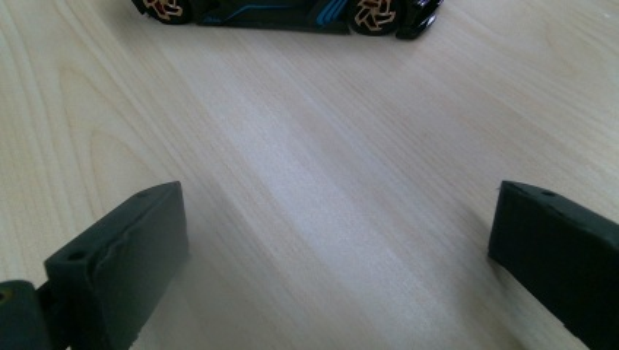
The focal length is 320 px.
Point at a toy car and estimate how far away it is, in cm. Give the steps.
Position in the image: (374, 18)
Edge pixels: (156, 19), (434, 19)
Span in pixels = 434 - 156 = 278 px
Actual span: about 12.4 cm
Distance = focal length * actual span / span in pixels = 320 * 12.4 / 278 = 14.3 cm
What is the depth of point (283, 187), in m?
0.11
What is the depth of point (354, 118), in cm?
11.9
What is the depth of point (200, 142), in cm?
11.6
